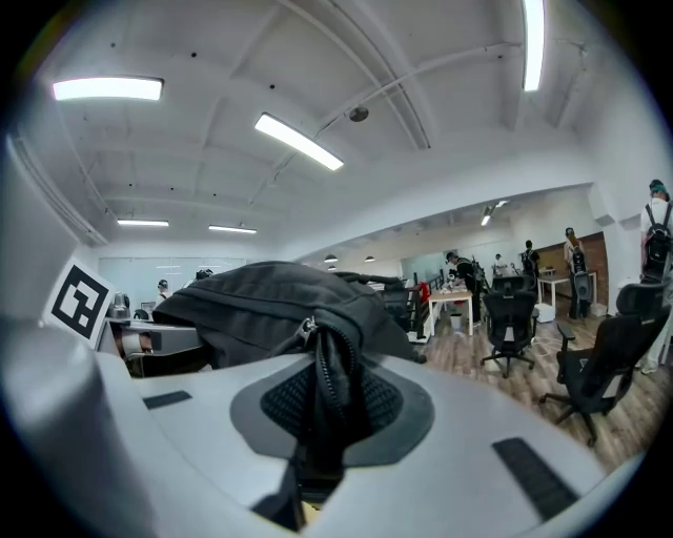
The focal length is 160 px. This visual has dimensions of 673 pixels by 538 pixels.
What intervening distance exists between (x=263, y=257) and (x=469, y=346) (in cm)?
573.8

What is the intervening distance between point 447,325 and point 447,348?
112.7 cm

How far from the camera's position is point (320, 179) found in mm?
3398

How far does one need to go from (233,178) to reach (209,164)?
614 millimetres

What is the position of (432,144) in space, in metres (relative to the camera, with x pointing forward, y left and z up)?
(2.133, -1.650, 2.248)

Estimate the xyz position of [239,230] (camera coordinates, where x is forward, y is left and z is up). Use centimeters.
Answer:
(347.8, 249.5, 99.0)

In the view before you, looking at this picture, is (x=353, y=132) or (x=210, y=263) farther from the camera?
(x=210, y=263)

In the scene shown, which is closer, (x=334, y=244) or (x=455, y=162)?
(x=455, y=162)

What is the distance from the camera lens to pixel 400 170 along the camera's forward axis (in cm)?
256.4

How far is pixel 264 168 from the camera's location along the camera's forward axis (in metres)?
2.75

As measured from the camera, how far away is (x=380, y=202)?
285.6 centimetres

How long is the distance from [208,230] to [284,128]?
4.03 meters

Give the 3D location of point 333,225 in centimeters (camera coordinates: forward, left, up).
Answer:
(360.0, 14.1, 105.2)

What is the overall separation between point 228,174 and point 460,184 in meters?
4.31

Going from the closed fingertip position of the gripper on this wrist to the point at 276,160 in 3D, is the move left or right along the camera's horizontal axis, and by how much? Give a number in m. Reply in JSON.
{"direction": "left", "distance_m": 1.242}

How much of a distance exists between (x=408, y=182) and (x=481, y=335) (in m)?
2.98

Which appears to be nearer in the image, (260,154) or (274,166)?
(260,154)

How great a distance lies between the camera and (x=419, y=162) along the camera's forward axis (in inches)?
91.70

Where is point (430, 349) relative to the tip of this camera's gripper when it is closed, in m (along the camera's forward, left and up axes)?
(2.020, -1.421, -1.181)

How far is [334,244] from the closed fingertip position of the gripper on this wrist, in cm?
354.1

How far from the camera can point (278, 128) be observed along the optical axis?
1.19m

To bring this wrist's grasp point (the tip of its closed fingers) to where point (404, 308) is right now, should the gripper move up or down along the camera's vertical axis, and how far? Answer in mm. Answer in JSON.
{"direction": "down", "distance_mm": 551}

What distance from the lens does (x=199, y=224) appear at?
345.5 centimetres

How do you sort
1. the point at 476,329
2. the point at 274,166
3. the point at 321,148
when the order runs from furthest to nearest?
1. the point at 274,166
2. the point at 476,329
3. the point at 321,148

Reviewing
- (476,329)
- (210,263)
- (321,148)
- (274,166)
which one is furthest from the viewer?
(210,263)

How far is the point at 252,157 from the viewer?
2.38m

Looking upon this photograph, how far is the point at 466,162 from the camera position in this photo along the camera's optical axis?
6.027 ft
